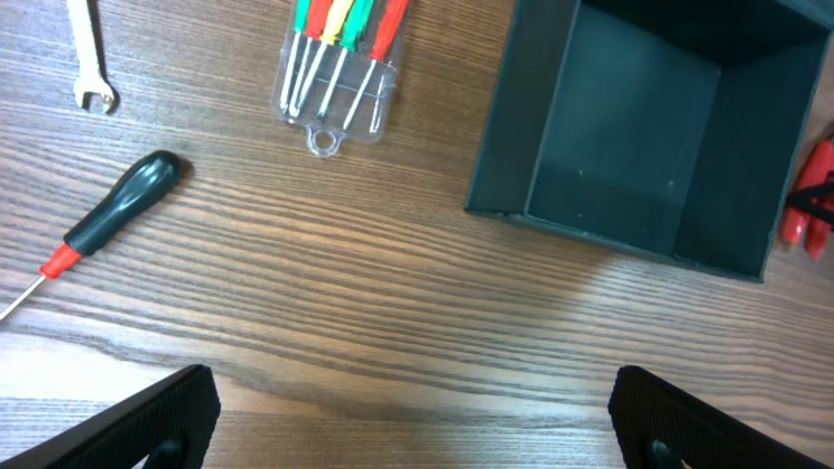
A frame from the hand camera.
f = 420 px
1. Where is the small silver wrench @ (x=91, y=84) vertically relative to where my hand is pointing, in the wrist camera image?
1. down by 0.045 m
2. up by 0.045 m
2
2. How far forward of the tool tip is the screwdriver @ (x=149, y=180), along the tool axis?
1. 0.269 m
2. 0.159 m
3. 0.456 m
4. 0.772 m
2
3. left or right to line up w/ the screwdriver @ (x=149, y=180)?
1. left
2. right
1
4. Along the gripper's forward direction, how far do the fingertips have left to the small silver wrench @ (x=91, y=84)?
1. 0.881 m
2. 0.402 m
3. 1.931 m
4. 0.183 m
4
